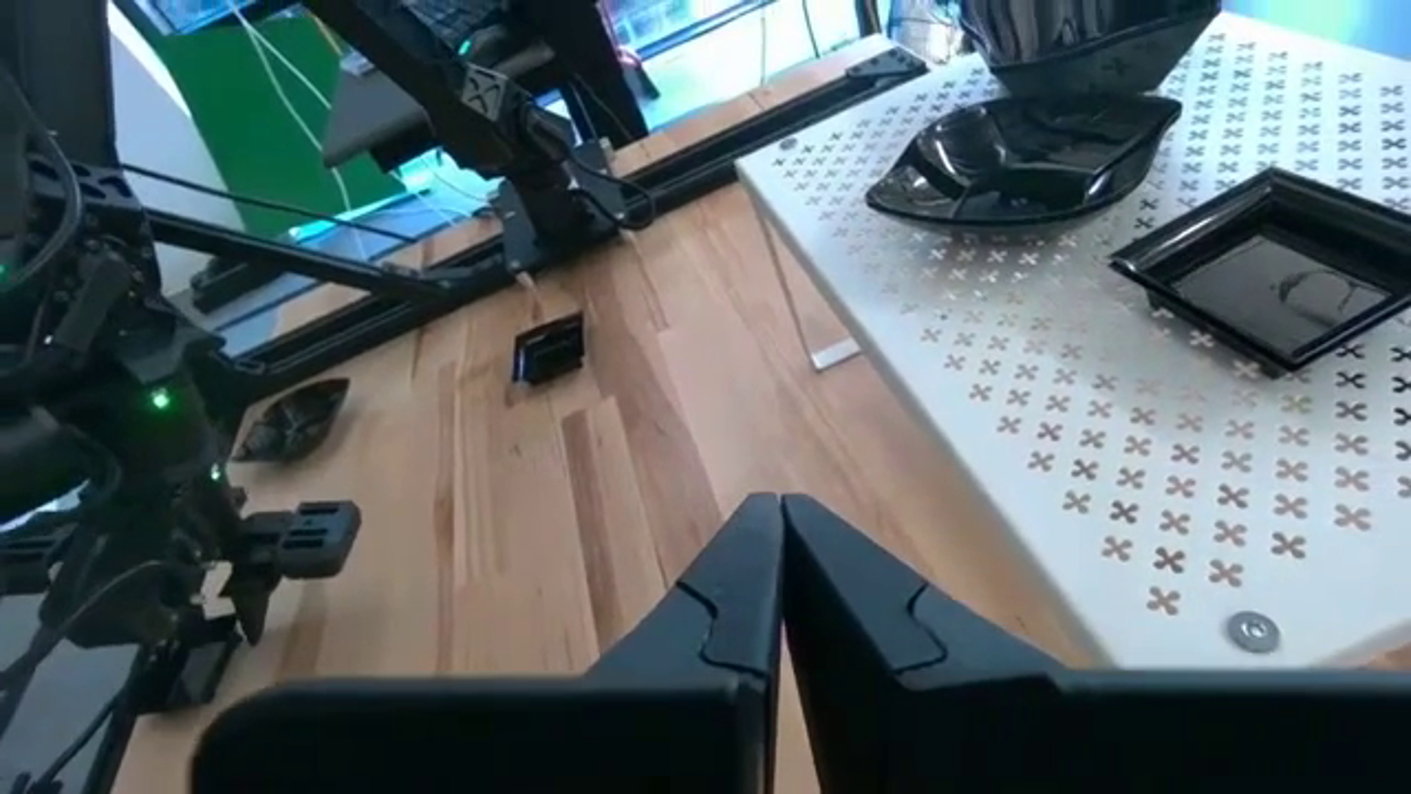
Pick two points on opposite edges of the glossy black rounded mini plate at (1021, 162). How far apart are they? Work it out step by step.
Actual span ≈ 8.9 cm
Edge pixels: (893, 166), (1150, 159)
Span in pixels = √((1150 − 893)² + (166 − 159)²) = 257 px
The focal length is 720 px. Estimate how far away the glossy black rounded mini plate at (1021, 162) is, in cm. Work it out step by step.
Distance from the camera = focal length × actual span ÷ span in pixels = 720 × 8.9 ÷ 257 = 24.9 cm
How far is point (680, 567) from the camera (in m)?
0.41
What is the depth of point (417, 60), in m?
0.53
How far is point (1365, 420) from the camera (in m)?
0.18
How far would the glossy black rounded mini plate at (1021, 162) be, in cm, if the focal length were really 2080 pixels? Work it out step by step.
Distance from the camera = focal length × actual span ÷ span in pixels = 2080 × 8.9 ÷ 257 = 72.0 cm
